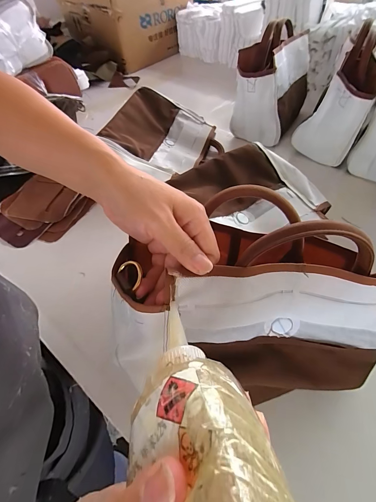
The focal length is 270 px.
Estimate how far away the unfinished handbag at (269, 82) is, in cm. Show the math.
Edge pixels: (283, 18), (268, 147)
Real span ≈ 32.3 cm
Span in the image = sqrt((283 - 268)^2 + (147 - 18)^2) = 130 px
Depth = focal length * real span / span in the image = 270 * 32.3 / 130 = 67.1 cm
